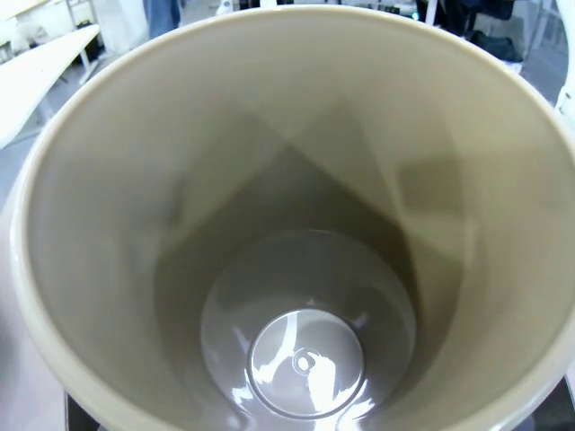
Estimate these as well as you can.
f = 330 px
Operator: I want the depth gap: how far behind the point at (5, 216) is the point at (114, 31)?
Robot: 2.02 m
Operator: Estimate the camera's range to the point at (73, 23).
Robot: 2.15 m
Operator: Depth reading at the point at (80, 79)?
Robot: 2.14 m
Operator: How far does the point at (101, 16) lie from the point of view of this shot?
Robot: 2.14 m
